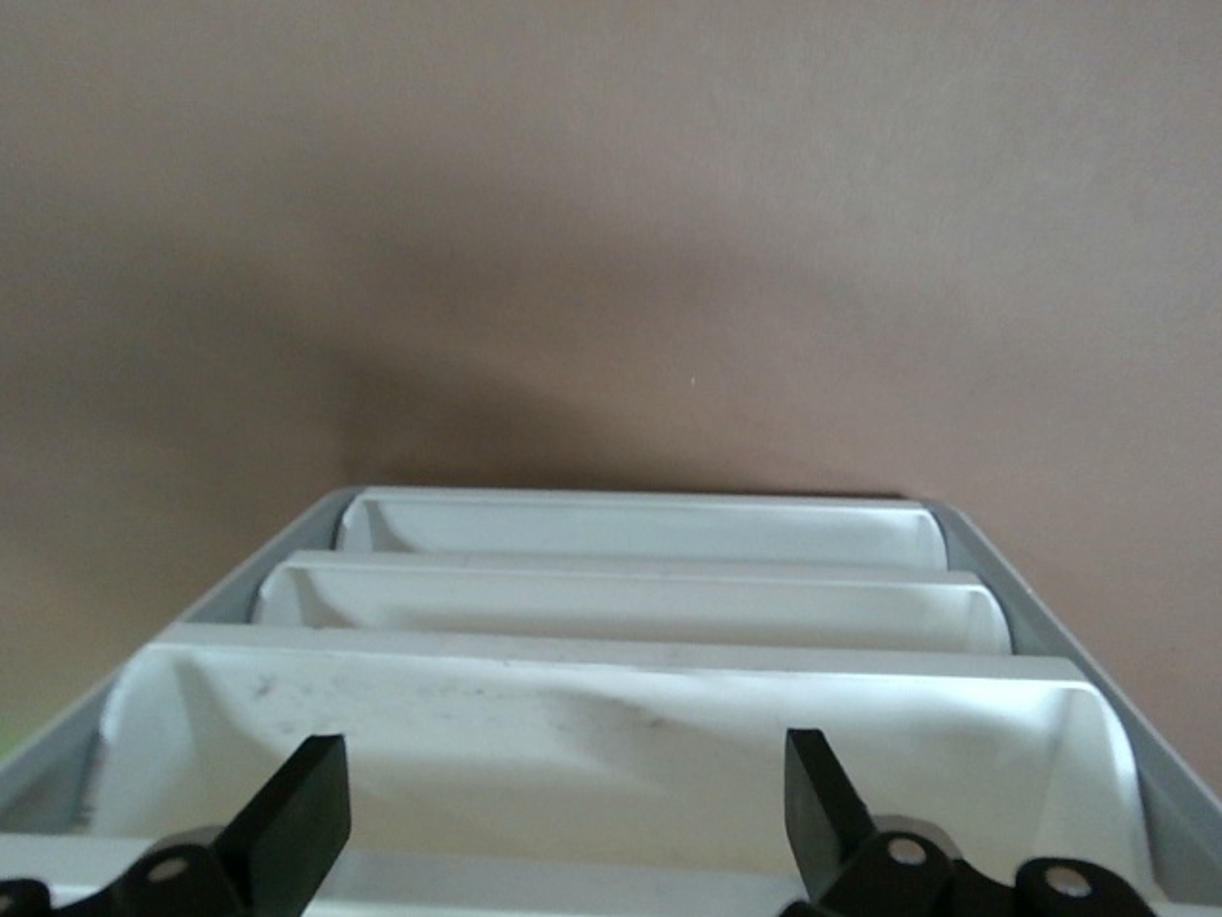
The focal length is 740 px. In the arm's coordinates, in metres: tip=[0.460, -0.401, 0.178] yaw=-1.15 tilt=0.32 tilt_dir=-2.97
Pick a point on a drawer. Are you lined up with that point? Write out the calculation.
Drawer: at (611, 736)
Spot straight below the gripper: (588, 652)
Gap right in the picture ≈ 0.006 m
Gap up in the picture ≈ -0.025 m
Picture right, in the arm's axes = (cos(yaw), sin(yaw)) = (cos(-1.15), sin(-1.15)) = (0.408, -0.913)
Picture up, in the arm's axes = (-sin(yaw), cos(yaw)) = (0.913, 0.408)
Move = gap right × picture right + gap up × picture up = 0.006 × (0.408, -0.913) + (-0.025) × (0.913, 0.408) = (-0.020, -0.016) m
New position = tip + move = (0.460, -0.401) + (-0.020, -0.016) = (0.440, -0.417) m
Length of the move = √((-0.020)² + (-0.016)²) = 0.026 m
Lined up (within 0.02 m)? 0.026 ≥ 0.02, so no
